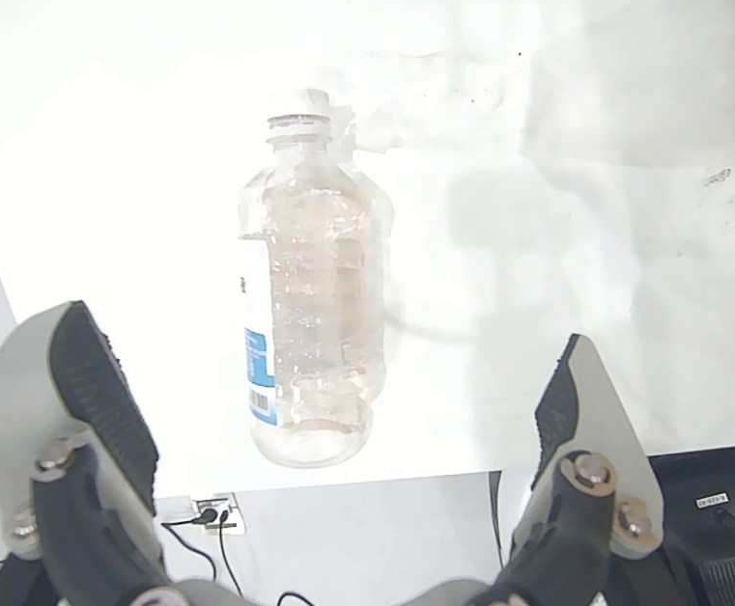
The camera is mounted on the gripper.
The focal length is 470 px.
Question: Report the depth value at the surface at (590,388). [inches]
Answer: 4.2 inches.

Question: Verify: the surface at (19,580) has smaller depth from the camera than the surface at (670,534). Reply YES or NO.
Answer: YES.

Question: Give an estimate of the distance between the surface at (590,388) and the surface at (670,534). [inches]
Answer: 28.4 inches.

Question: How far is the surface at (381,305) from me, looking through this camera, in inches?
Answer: 10.6 inches.

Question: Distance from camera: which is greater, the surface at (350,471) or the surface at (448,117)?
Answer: The surface at (350,471).

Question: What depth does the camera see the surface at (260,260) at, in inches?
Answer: 8.2 inches.

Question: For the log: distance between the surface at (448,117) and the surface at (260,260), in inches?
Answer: 4.9 inches.

